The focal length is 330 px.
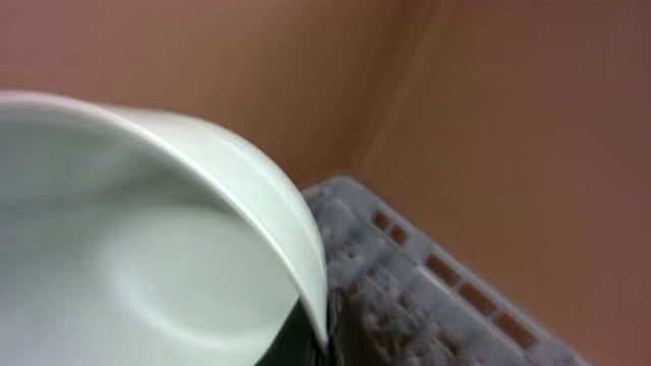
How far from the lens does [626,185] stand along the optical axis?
36.5cm

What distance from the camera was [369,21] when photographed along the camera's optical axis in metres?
0.412

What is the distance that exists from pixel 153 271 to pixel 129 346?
2.7cm

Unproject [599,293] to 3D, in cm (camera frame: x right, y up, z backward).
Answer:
(33.8, -13.5, -39.8)

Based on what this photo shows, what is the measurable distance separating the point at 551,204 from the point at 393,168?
230 millimetres

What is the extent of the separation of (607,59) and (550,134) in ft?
0.304

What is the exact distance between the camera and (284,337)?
0.064 m

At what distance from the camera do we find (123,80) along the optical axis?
0.259m

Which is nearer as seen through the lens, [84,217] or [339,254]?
[84,217]

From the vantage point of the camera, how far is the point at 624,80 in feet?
1.136

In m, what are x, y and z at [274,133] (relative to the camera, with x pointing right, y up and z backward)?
(-0.062, 0.063, -0.427)

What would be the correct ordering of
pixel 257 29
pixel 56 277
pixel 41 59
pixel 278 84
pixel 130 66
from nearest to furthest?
pixel 56 277 → pixel 41 59 → pixel 130 66 → pixel 257 29 → pixel 278 84

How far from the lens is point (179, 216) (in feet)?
0.447

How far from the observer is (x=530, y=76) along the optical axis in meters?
0.401

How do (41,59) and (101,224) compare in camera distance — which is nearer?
(101,224)

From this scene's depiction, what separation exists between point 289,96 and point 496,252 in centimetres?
36.2

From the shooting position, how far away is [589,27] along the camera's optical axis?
0.355 metres

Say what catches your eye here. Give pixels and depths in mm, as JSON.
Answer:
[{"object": "pale green bowl", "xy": [132, 263], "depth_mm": 131}]
